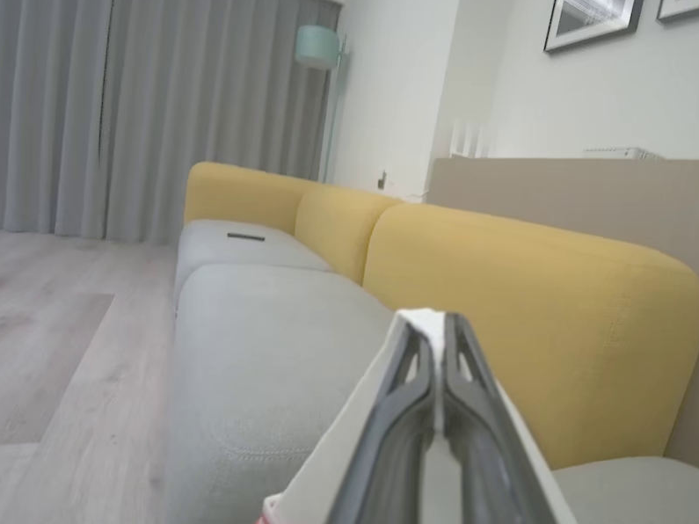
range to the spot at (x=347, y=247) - 1.86 m.
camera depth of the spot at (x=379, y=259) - 1.58 m.
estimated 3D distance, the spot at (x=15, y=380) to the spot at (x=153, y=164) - 2.43 m.
